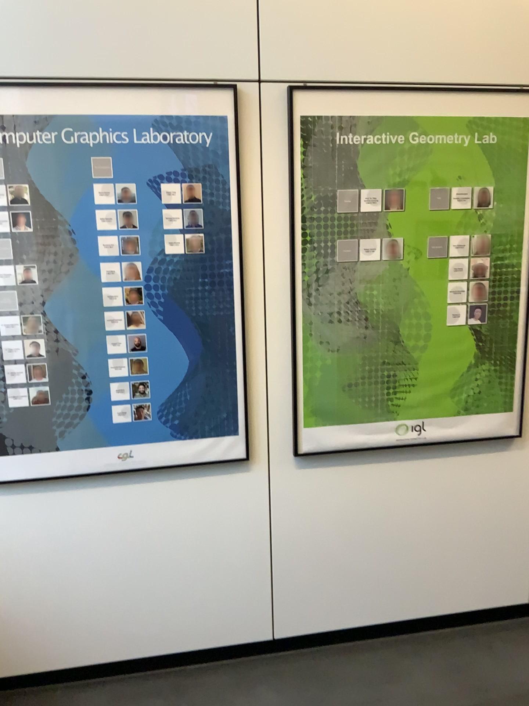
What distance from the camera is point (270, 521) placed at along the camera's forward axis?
2.25 metres

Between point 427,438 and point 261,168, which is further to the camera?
point 427,438

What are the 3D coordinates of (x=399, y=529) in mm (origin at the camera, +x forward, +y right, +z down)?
(2350, 545, 737)

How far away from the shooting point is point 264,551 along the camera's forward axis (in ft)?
7.44

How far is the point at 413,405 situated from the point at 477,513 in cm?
58

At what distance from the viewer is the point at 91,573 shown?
2162 millimetres

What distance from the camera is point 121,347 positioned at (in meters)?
2.00

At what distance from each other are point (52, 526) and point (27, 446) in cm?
32

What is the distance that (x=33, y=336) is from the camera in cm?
194

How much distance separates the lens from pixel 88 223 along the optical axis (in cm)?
191

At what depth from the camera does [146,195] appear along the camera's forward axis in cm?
192

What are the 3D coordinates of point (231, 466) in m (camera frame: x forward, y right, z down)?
(2.18, -0.12, 0.45)

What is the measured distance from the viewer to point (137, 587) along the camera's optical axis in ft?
7.23

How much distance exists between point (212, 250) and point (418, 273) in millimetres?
752

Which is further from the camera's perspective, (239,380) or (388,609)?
(388,609)

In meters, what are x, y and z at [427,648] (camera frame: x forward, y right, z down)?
(2.37, 0.66, 1.22)

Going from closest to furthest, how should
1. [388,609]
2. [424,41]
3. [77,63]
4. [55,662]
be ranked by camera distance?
[77,63], [424,41], [55,662], [388,609]

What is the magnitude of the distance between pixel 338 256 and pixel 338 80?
588 millimetres

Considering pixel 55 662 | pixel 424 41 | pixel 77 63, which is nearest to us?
pixel 77 63

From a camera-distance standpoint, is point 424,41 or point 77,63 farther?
point 424,41

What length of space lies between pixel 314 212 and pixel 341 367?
0.56 metres

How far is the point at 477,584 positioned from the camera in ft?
8.09

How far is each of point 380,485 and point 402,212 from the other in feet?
3.41
